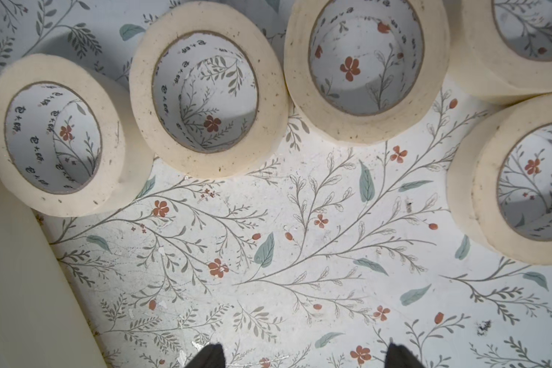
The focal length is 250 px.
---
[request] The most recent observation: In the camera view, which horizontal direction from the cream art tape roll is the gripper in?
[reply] left
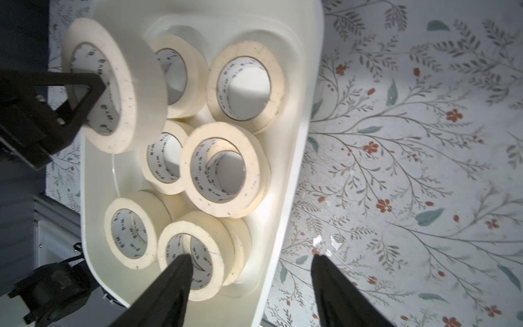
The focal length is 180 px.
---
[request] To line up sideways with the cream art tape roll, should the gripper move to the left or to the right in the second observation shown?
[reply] left
